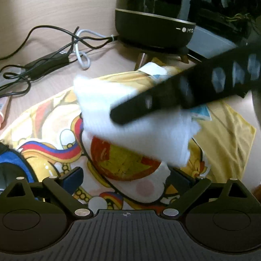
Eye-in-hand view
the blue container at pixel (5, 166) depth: 5.5 inches
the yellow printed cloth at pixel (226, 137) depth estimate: 9.3 inches
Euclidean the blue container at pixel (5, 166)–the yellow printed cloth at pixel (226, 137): 13.8 inches
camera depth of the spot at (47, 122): 8.5 inches
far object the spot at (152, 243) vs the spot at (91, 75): the spot at (91, 75)
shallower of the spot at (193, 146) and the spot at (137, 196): the spot at (137, 196)
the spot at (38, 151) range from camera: 7.2 inches
